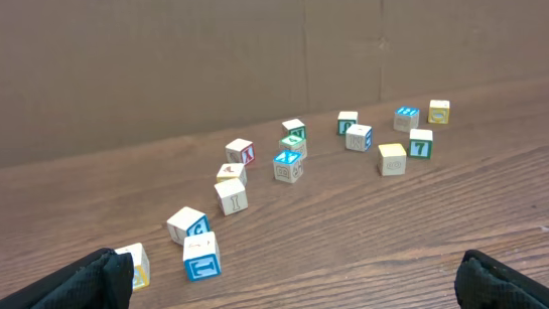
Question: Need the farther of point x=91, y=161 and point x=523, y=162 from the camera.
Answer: Point x=91, y=161.

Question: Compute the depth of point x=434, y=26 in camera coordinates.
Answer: 61.2 centimetres.

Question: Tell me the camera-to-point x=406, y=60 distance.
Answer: 63.4 centimetres.

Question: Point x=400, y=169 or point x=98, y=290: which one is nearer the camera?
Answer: Point x=98, y=290.

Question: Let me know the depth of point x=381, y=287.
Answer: 28.4 centimetres.

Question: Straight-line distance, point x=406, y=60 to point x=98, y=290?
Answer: 66.9 centimetres.

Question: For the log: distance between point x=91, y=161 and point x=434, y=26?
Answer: 67.5 centimetres.

